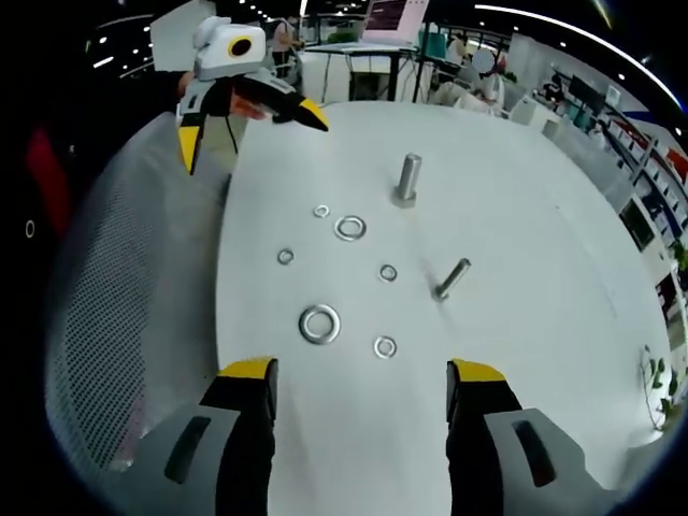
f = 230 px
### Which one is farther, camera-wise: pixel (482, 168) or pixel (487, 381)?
Pixel (482, 168) is the more distant one.

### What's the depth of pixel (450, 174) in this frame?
Somewhere near 32.6 centimeters.

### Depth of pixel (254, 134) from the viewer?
Around 39.4 centimeters.

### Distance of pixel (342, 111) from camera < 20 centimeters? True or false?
False

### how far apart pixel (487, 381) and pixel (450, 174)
My estimate is 33.1 centimeters.

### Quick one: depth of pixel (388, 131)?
About 40.0 centimeters.

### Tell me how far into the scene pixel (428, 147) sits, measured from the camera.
It's roughly 37.2 centimeters from the lens.

